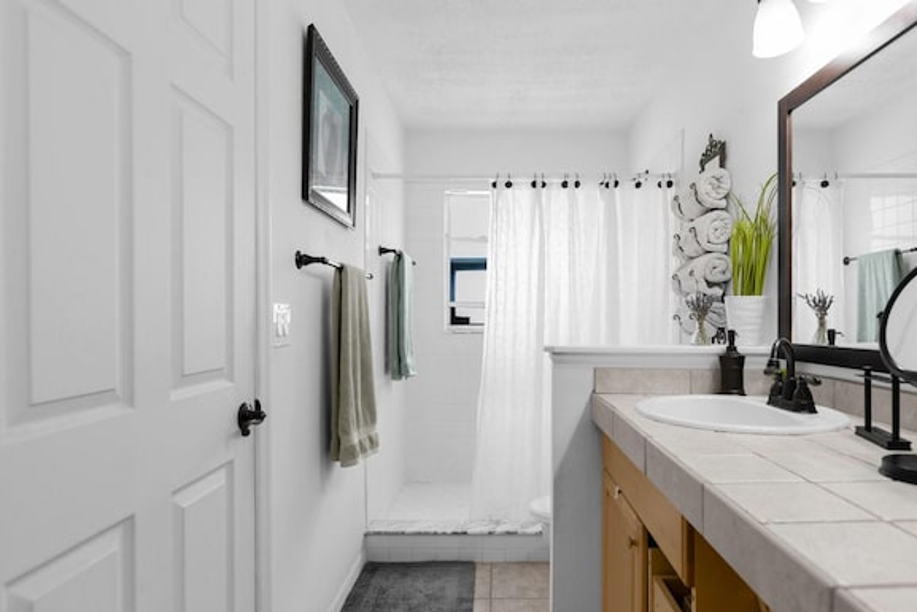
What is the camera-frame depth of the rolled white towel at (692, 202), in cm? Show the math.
Opposite edges: (673, 196), (711, 210)
True span across the view ≈ 17.2 cm
Span in pixels = √((711 - 673)² + (210 - 196)²) = 40 px
Focal length ≈ 570 px
Depth = focal length × true span / span in pixels = 570 × 17.2 / 40 = 245.1 cm
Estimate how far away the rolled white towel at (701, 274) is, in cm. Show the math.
Opposite edges: (672, 274), (731, 274)
True span across the view ≈ 23.1 cm
Span in pixels = 731 - 672 = 59 px
Depth = focal length × true span / span in pixels = 570 × 23.1 / 59 = 223.2 cm
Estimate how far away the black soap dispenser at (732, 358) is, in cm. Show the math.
Opposite edges: (732, 328), (732, 395)
True span across the view ≈ 20.6 cm
Span in pixels = 395 - 328 = 67 px
Depth = focal length × true span / span in pixels = 570 × 20.6 / 67 = 175.3 cm
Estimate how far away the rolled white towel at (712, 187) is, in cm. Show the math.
Opposite edges: (717, 166), (716, 207)
True span across the view ≈ 16.5 cm
Span in pixels = √((717 - 716)² + (207 - 166)²) = 41 px
Depth = focal length × true span / span in pixels = 570 × 16.5 / 41 = 229.4 cm
